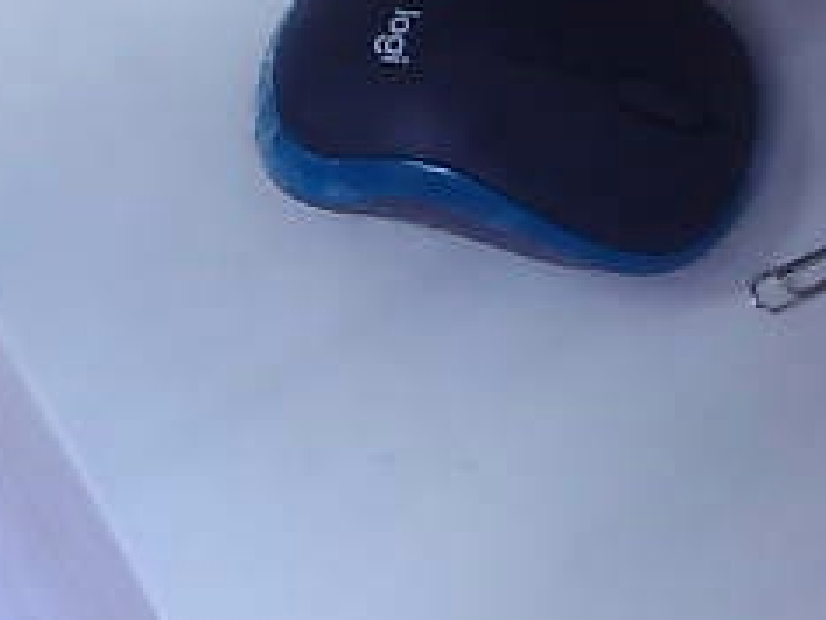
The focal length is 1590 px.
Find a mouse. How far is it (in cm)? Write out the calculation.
Location: (523, 103)
Opposite edges: (264, 61), (754, 143)
Size in pixels = √((754 − 264)² + (143 − 61)²) = 497 px
Physical size ≈ 9.4 cm
Depth = focal length × physical size ÷ size in pixels = 1590 × 9.4 ÷ 497 = 30.1 cm
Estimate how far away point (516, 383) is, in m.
0.306
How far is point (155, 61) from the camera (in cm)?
34.3
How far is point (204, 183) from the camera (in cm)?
33.2
